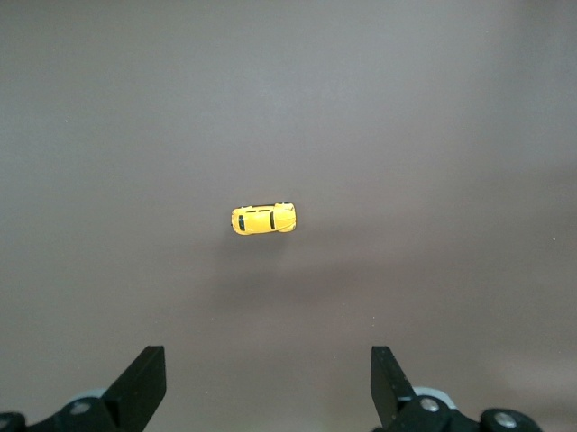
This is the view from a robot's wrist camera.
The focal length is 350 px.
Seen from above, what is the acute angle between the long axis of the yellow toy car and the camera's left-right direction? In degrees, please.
4
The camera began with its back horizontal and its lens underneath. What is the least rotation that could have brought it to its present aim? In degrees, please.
11
